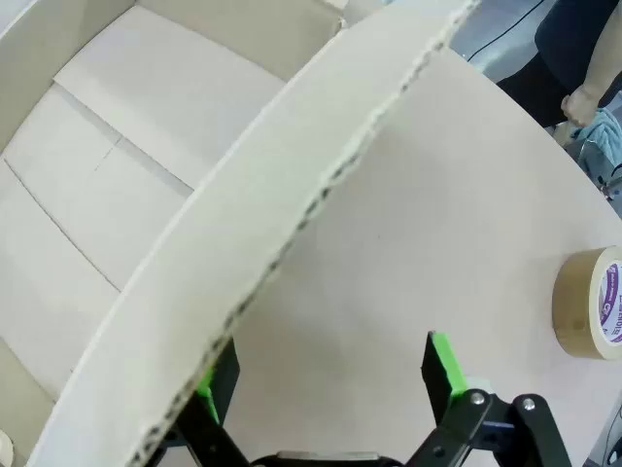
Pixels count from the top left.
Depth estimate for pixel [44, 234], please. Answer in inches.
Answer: 9.3 in from the camera.
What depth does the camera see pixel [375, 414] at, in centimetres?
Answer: About 24.4 cm.
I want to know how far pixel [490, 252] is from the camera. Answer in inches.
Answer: Around 10.8 in.
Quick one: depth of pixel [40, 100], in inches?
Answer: About 10.0 in.
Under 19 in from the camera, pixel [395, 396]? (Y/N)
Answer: Y
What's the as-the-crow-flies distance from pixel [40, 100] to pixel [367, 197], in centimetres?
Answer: It's about 34.0 cm.
